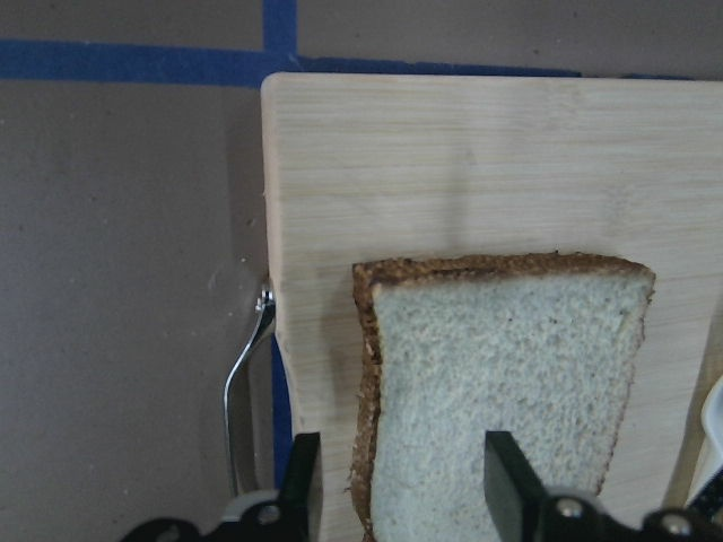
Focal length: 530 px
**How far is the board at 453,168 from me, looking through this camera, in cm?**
Maybe 16.5 centimetres.

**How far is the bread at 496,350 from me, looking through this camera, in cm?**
Maybe 17.7 centimetres.

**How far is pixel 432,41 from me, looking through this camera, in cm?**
Maybe 16.5 centimetres.

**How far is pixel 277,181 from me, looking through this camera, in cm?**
Maybe 15.2 centimetres.

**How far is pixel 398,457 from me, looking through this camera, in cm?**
Maybe 17.6 centimetres.

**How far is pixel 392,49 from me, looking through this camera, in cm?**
Maybe 16.3 centimetres.

